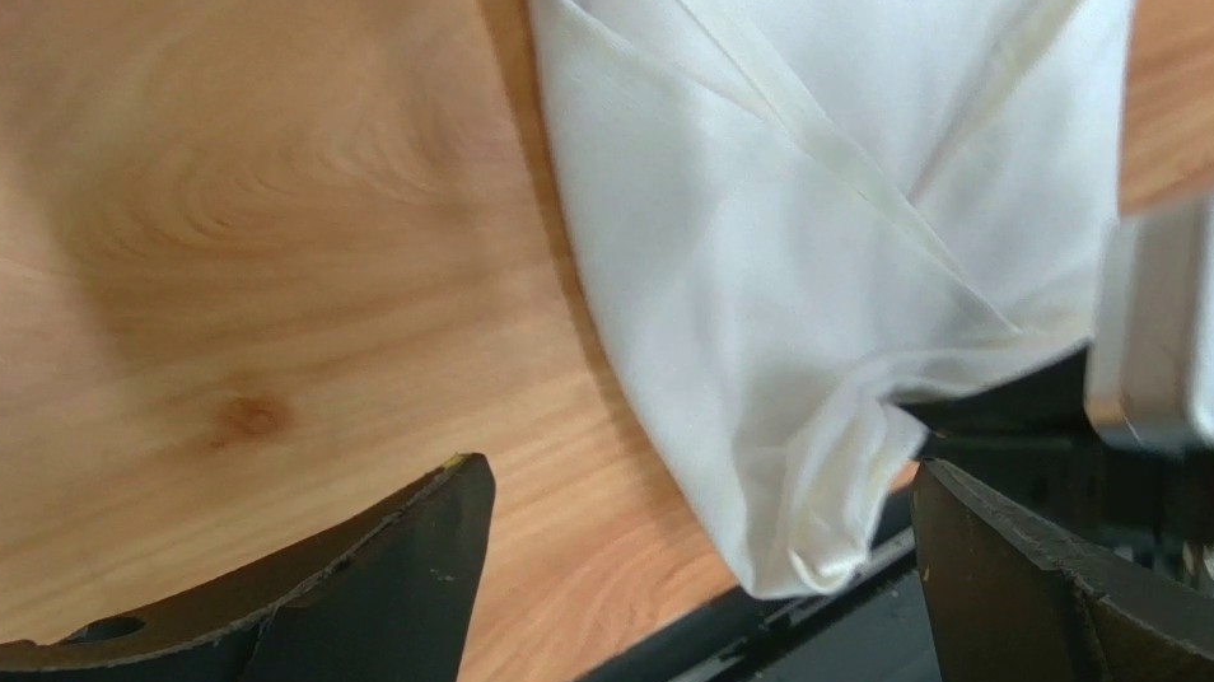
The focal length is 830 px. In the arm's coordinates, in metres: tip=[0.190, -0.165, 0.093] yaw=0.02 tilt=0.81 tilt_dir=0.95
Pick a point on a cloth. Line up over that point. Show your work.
Cloth: at (831, 69)
Going straight down, the gripper lands at: (527, 370)
Error right in the picture ≈ 0.098 m
Error up in the picture ≈ 0.082 m
Picture right, in the arm's axes = (cos(yaw), sin(yaw)) = (cos(0.02), sin(0.02)) = (1.000, 0.020)
Picture up, in the arm's axes = (-sin(yaw), cos(yaw)) = (-0.020, 1.000)
Move = error right · picture right + error up · picture up = 0.098 · (1.000, 0.020) + 0.082 · (-0.020, 1.000) = (0.096, 0.084) m
Target = tip + move = (0.190, -0.165) + (0.096, 0.084) = (0.286, -0.081) m
Length of the move = √(0.096² + 0.084²) = 0.128 m
Lined up to begin with (within 0.02 m)? 0.128 ≥ 0.02, so no
